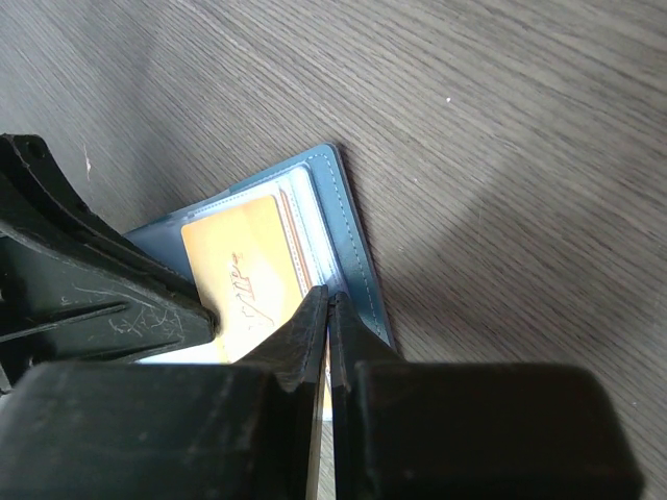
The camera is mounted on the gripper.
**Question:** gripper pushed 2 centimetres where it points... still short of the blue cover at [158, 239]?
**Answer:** Yes.

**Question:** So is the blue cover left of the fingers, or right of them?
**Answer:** I'm going with left.

